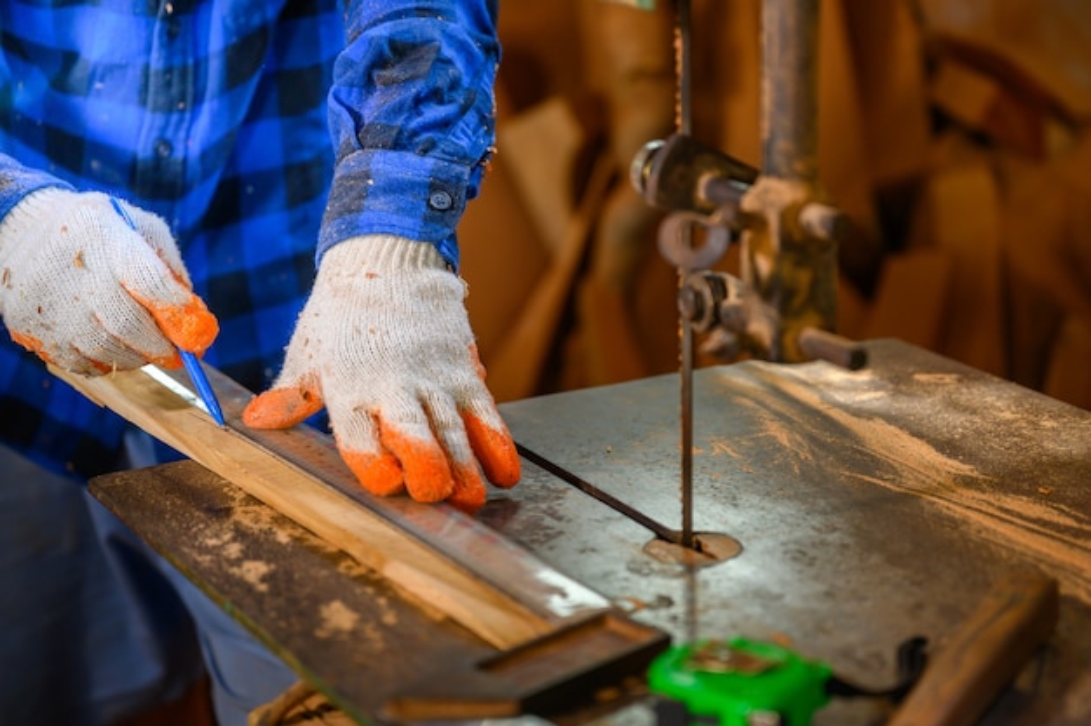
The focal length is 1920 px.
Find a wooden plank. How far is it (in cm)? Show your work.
Pixel: (318, 509)
Edges: (53, 369), (541, 634)
Apparent span = √((541 − 53)² + (634 − 369)²) = 555 px
True span ≈ 32.3 cm
Distance = focal length × true span / apparent span = 1920 × 32.3 / 555 = 111.7 cm
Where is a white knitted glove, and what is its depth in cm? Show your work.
Pixel: (393, 375)
Edges: (326, 253), (469, 510)
Apparent span = √((469 − 326)² + (510 − 253)²) = 294 px
True span ≈ 18.5 cm
Distance = focal length × true span / apparent span = 1920 × 18.5 / 294 = 120.8 cm
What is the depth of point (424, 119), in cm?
128.0
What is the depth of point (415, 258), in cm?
125.9
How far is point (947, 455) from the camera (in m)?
1.266
